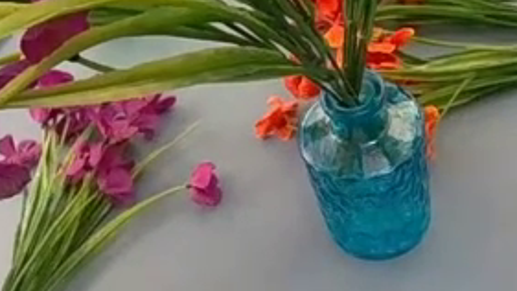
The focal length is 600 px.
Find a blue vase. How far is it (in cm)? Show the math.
Location: (361, 135)
Opposite edges: (313, 187), (423, 150)
Apparent size = √((423 - 313)² + (187 - 150)²) = 116 px
Actual size ≈ 5.7 cm
Distance from the camera = focal length · actual size / apparent size = 600 · 5.7 / 116 = 29.5 cm
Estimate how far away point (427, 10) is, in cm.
40.9
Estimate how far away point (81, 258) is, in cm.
37.2
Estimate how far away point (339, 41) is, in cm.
37.9
